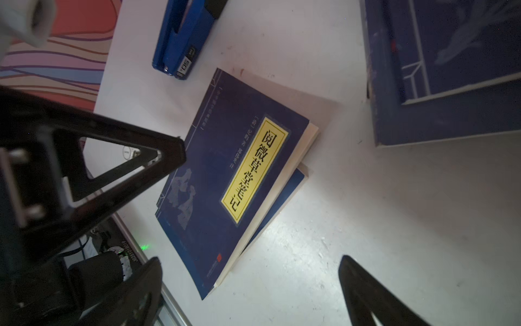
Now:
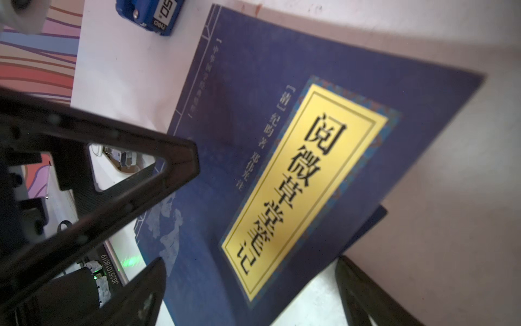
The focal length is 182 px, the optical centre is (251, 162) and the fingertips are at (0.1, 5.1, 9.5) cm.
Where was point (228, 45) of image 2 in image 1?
[226, 91]
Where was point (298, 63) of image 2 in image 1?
[259, 106]
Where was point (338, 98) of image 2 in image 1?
[274, 124]
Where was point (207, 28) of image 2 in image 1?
[214, 80]
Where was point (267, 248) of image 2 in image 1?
[245, 194]
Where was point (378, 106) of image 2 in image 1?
[285, 128]
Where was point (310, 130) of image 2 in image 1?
[264, 137]
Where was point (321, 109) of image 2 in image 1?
[268, 128]
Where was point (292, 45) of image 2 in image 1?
[257, 97]
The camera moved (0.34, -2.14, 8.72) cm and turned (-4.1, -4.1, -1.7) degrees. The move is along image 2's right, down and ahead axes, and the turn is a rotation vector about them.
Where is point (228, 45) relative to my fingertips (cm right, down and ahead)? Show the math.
In image 1: (226, 91)
Lens distortion: small
With the camera's turn undone = (226, 91) rotated by (4.1, 4.1, 1.7) degrees = (241, 76)
Parallax in y = 76 - 45 = 31 px
Pixels from centre = 76 - 162 = -86 px
Depth = (focal length * move down - pixels from centre * move ahead) / parallax = (182 * (-2.14) - (-86) * 8.72) / 31 = (-389.48 - (-749.92)) / 31 = 360.44 / 31 = 11.6 cm
Right of the camera: about -1.4 cm
Down from the camera: about -6.9 cm
Offset = (right, down, depth) - fingertips = (-1.4, -6.9, 11.6) - (0.1, 5.1, 9.5) = (-1.5, -12.0, 2.1) cm
Between the fingers? no
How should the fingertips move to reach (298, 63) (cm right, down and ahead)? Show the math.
In image 1: (259, 106)
Lens distortion: small, but non-square pixels can throw off triangulation
Depth: about 9.3 cm
Right of the camera: about 2.4 cm
Down from the camera: about -4.7 cm
Offset = (right, down, depth) - fingertips = (2.4, -4.7, 9.3) - (0.1, 5.1, 9.5) = (2.3, -9.8, -0.2) cm
Between the fingers? no
